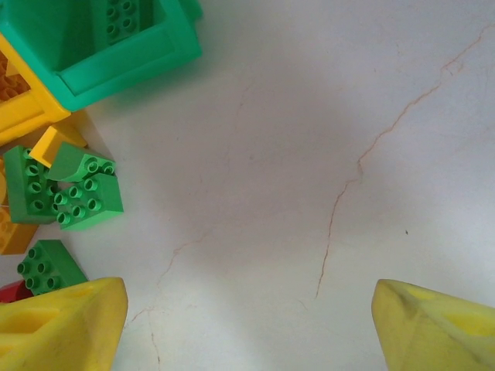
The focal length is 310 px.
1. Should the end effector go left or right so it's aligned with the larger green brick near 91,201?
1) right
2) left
2
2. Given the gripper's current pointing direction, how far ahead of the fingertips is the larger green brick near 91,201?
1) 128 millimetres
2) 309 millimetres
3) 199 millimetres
1
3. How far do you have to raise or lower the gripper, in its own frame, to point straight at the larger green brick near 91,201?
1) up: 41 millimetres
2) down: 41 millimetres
2
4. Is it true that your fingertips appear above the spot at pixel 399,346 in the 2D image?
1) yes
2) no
1
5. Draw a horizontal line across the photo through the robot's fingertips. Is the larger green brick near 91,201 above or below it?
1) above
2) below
1
